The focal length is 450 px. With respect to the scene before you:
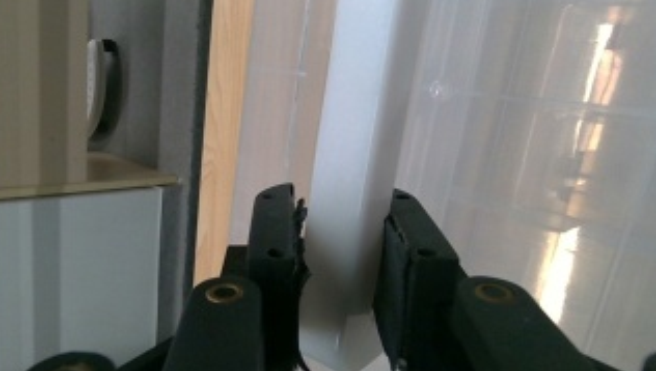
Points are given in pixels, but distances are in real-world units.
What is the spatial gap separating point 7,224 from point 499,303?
1.372 m

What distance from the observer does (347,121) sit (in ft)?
0.300

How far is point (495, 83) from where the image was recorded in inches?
11.61

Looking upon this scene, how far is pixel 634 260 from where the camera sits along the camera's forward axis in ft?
0.845

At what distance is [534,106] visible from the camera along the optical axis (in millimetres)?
282

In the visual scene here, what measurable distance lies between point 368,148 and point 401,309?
3.1cm

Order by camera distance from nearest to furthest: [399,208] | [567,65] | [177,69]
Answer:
[399,208] → [567,65] → [177,69]

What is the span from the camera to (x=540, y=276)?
28.6 centimetres

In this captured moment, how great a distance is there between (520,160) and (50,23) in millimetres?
1284

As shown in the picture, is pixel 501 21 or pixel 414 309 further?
pixel 501 21

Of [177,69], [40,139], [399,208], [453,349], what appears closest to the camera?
[453,349]

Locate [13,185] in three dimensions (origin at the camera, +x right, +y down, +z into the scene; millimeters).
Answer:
(-853, -1, 1135)

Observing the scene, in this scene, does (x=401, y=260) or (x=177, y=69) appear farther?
(x=177, y=69)

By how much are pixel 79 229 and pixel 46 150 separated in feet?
0.815

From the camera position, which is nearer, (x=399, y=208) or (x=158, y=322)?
(x=399, y=208)

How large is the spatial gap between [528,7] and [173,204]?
1.372 metres

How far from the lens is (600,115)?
0.262 m

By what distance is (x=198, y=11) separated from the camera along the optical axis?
4.513 feet

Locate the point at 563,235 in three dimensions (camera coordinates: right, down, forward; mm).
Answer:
(137, 29, 277)

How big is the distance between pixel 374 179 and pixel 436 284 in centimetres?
2.4

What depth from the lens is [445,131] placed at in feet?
1.040

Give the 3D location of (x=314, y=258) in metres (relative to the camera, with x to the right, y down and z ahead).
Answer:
(-0.003, 0.016, 0.098)

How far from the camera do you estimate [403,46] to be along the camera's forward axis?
0.089 metres
